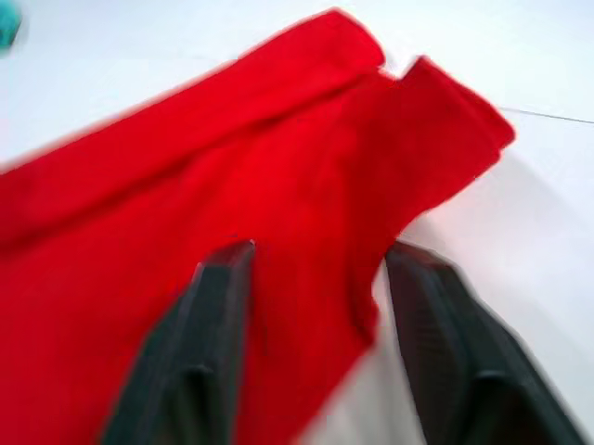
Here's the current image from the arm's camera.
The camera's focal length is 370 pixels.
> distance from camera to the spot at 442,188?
89 millimetres
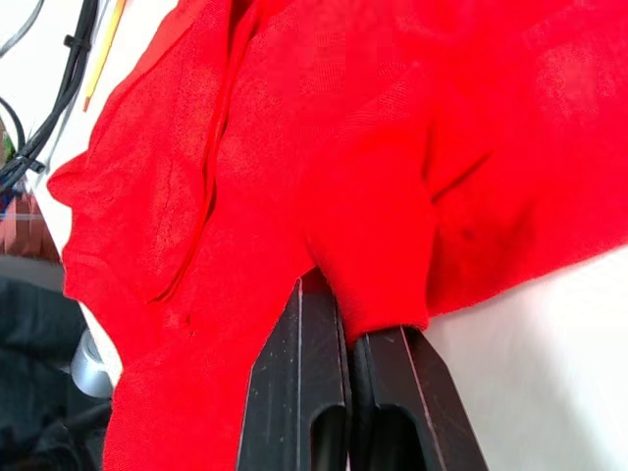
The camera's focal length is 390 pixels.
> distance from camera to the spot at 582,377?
90 millimetres
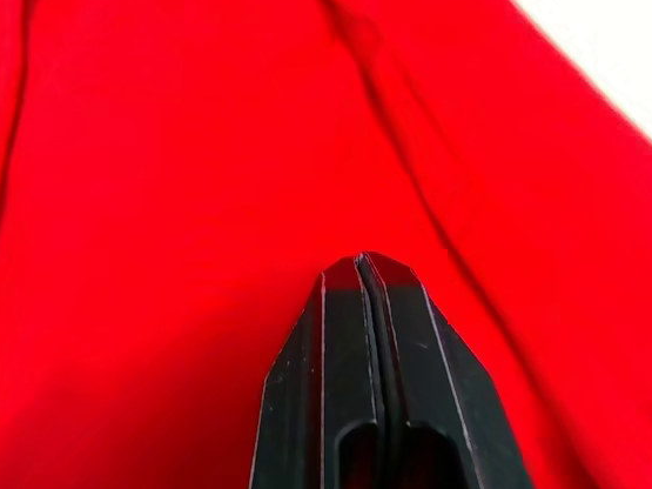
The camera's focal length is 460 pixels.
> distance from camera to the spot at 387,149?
118 millimetres
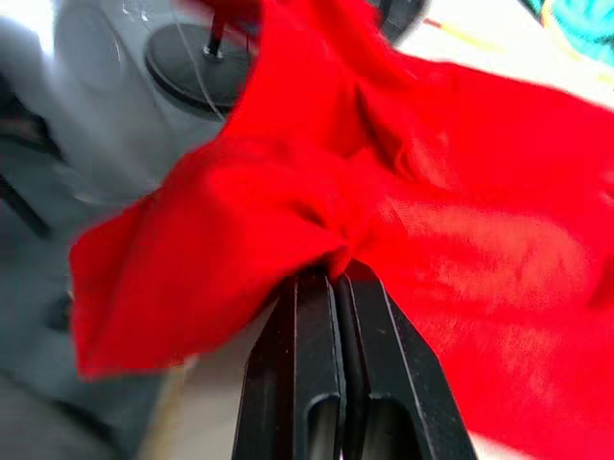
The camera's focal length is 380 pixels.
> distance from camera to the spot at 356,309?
69 millimetres
